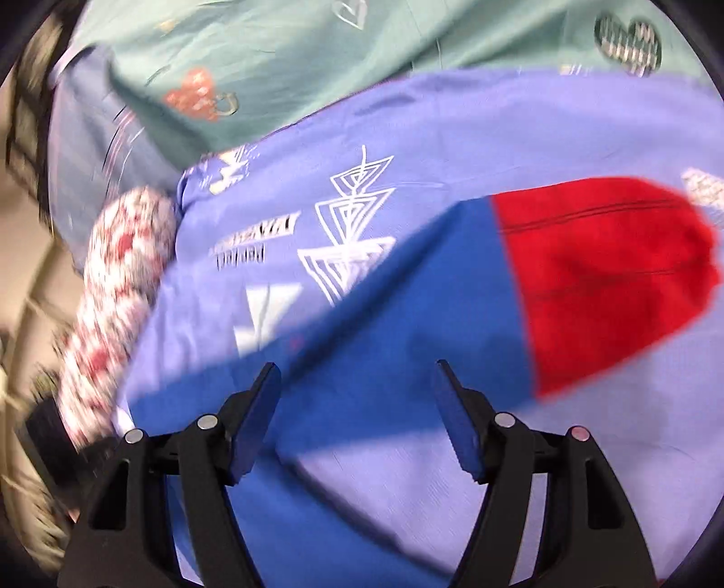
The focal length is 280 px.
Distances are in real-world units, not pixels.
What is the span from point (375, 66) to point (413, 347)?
0.379 m

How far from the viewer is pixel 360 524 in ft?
0.485

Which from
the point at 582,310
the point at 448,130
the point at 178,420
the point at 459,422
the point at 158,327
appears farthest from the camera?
the point at 158,327

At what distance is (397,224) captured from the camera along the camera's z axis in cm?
24.2

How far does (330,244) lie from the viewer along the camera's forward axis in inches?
10.89

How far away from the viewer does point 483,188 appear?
208 millimetres

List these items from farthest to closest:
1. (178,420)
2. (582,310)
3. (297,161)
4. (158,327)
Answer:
(158,327), (297,161), (178,420), (582,310)

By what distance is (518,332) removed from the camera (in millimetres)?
159

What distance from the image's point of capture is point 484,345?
166 mm

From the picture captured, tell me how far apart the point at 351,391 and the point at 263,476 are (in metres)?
0.111

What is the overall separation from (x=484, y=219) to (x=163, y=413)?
1.601 feet

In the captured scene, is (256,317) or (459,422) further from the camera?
(256,317)

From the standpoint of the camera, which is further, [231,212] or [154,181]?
[154,181]

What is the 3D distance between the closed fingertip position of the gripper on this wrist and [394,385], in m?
0.065

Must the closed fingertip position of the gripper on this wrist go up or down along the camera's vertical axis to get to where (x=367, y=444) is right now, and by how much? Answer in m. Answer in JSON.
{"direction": "down", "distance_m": 0.072}

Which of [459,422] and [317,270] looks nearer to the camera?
[459,422]

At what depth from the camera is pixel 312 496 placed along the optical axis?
171mm

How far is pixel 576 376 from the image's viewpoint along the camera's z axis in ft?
0.421

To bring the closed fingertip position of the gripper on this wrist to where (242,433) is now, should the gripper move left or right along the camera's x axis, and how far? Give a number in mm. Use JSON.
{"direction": "left", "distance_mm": 36}

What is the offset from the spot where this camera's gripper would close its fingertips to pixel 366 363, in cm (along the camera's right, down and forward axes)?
(0.5, 1.3, 6.9)

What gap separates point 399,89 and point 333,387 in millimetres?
367

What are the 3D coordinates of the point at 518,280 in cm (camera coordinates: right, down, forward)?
(11.1, -1.0, 17.0)

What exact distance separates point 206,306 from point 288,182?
214mm

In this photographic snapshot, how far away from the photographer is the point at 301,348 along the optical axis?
0.230 meters

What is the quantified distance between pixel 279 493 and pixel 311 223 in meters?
0.267

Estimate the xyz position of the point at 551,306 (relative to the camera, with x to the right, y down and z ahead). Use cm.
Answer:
(12.8, 0.8, 15.3)

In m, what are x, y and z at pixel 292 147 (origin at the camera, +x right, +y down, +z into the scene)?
(-0.104, -0.235, 0.390)
